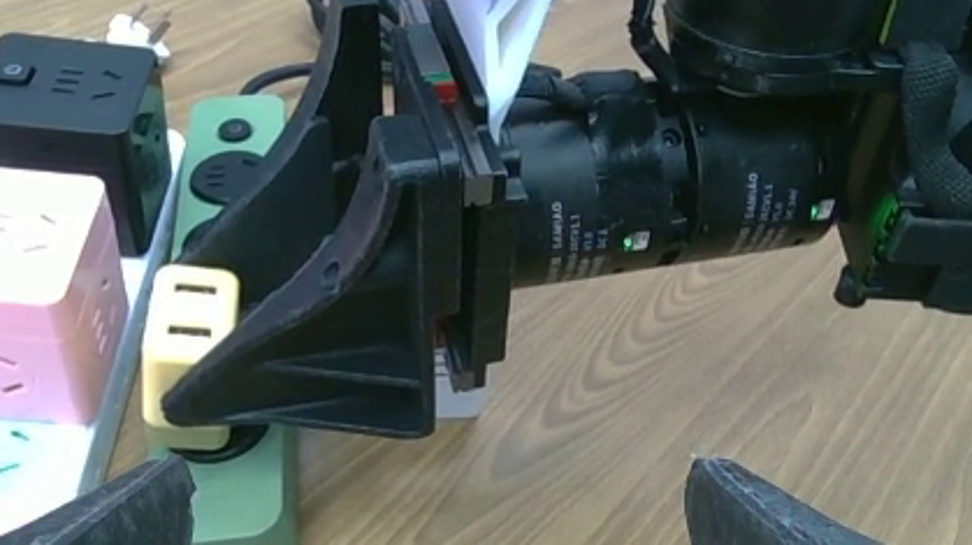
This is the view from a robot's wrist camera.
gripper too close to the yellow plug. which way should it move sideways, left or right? Right.
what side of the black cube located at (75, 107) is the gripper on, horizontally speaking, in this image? Right.
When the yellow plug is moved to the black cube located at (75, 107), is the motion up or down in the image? Up.
